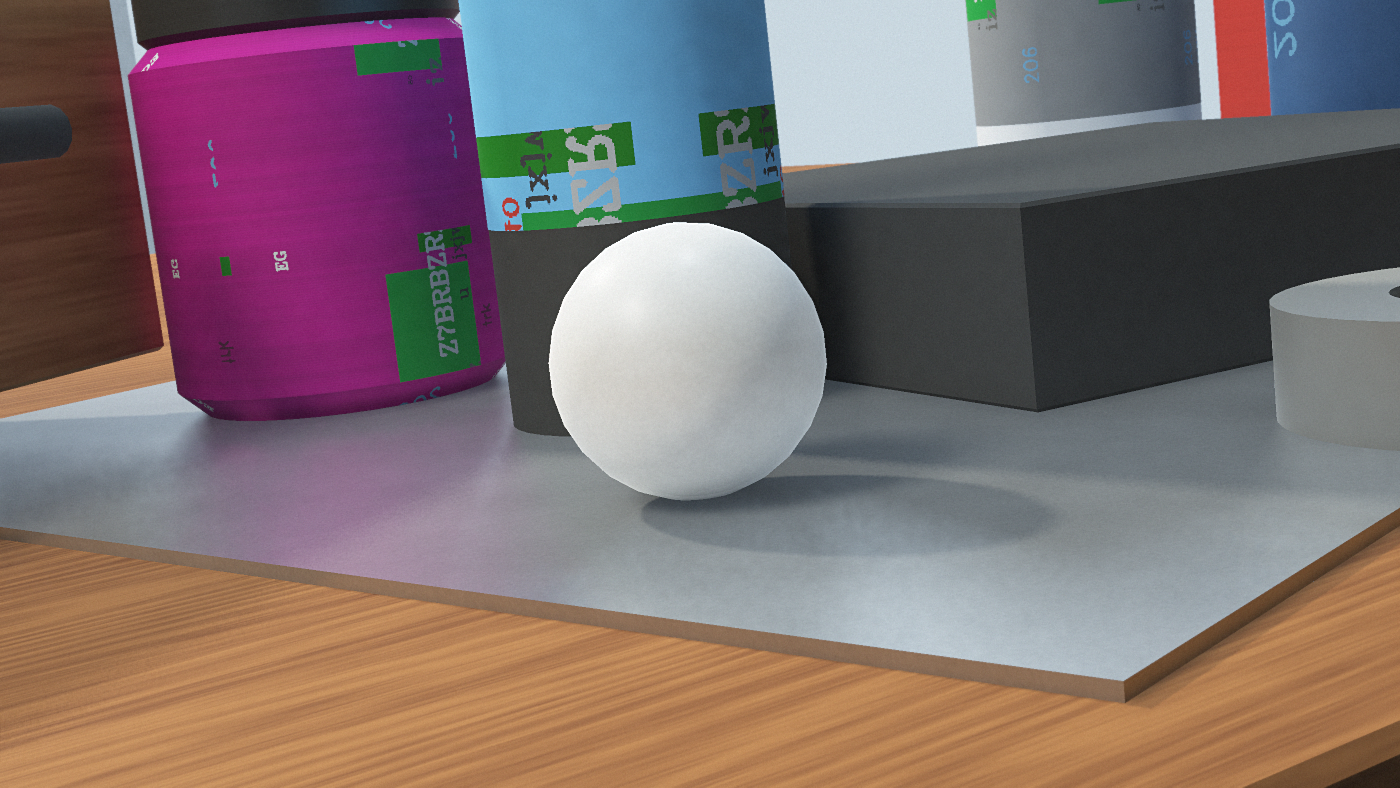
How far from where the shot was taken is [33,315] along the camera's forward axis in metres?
0.418

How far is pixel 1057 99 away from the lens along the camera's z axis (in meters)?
0.609

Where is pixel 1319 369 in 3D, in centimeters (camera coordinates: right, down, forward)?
(9.3, -0.4, 28.1)

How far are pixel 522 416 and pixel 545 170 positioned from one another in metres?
0.051

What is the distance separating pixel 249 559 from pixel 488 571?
0.046m

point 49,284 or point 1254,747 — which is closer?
point 1254,747

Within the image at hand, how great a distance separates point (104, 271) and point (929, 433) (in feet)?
0.713

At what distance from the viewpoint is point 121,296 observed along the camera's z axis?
445 millimetres

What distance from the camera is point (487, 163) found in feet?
1.191

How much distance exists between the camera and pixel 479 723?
203 mm

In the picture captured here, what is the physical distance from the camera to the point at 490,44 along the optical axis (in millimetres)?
353

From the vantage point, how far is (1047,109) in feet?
2.006

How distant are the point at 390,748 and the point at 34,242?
260 mm

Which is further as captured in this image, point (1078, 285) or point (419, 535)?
point (1078, 285)

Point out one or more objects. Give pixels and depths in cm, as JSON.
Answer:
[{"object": "box", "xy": [1088, 252], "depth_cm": 33.2}, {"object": "jar", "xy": [315, 203], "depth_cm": 40.7}]

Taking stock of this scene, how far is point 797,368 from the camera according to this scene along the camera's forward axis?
10.87 inches

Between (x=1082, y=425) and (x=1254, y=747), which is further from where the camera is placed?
(x=1082, y=425)

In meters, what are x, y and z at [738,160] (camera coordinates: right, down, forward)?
(0.007, -0.044, 0.355)
